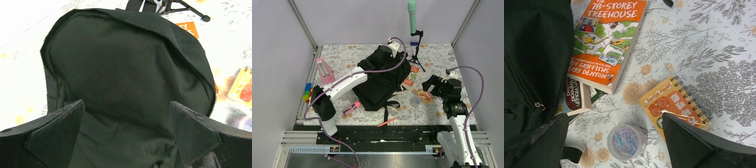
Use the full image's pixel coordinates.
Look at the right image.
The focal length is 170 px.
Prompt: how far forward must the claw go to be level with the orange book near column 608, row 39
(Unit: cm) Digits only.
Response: 22

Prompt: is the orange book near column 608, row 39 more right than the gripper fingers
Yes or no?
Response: No

